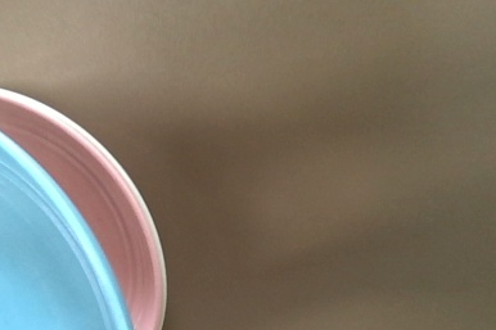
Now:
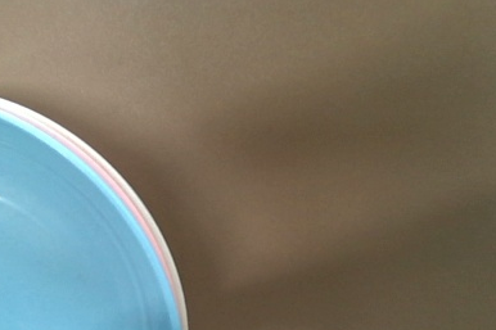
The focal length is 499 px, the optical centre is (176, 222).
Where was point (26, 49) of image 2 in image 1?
[41, 55]
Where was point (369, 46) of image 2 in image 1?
[316, 66]
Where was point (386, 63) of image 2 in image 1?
[329, 80]
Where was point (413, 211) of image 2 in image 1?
[348, 198]
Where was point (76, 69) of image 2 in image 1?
[82, 73]
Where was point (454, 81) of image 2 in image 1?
[382, 96]
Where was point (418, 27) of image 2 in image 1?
[355, 52]
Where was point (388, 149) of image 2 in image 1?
[330, 148]
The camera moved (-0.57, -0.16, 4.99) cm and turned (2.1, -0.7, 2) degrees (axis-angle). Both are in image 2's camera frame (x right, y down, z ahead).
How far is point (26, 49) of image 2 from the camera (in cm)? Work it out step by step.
In image 1: (41, 55)
Lens distortion: small
With the camera's turn undone = (41, 55) rotated by (-2.1, 0.7, -2) degrees = (44, 80)
Parallax in y = 80 - 49 = 31 px
Pixels from centre = 80 - 222 = -142 px
Depth = (focal length · move down - pixels from centre · move ahead) / parallax = (499 · (-0.16) - (-142) · 4.99) / 31 = (-79.84 - (-708.58)) / 31 = 628.74 / 31 = 20.3 cm
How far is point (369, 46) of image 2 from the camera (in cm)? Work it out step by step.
In image 1: (316, 66)
Lens distortion: small
With the camera's turn undone = (316, 66) rotated by (-2.1, 0.7, -2) degrees = (316, 81)
Parallax in x = 316 - 369 = -53 px
Pixels from centre = 316 - 176 = 140 px
Depth = (focal length · move right - pixels from centre · move ahead) / parallax = (499 · (-0.57) - 140 · 4.99) / (-53) = (-284.43 - 698.6) / (-53) = -983.03 / (-53) = 18.5 cm
